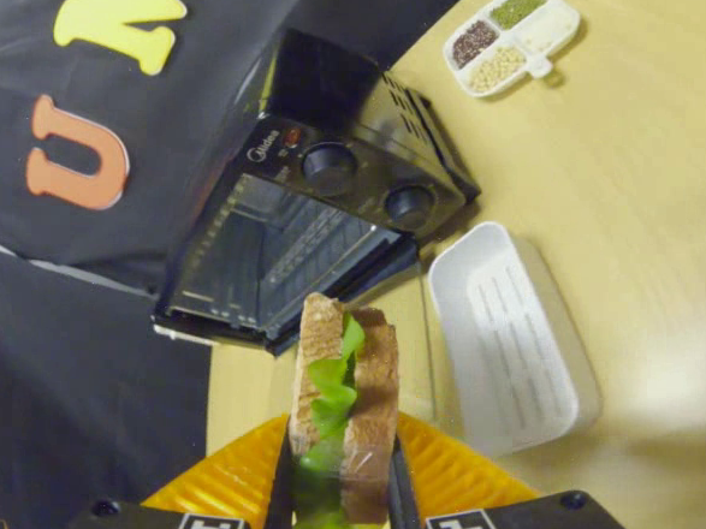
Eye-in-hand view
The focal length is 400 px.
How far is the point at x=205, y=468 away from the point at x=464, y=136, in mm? 378 mm
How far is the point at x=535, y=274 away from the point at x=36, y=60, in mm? 938 mm
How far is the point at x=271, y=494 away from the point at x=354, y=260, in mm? 323 mm
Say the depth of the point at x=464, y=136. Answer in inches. 14.3 in
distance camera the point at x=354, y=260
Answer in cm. 39.7 cm
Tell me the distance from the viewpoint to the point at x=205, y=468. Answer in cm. 9.3 cm
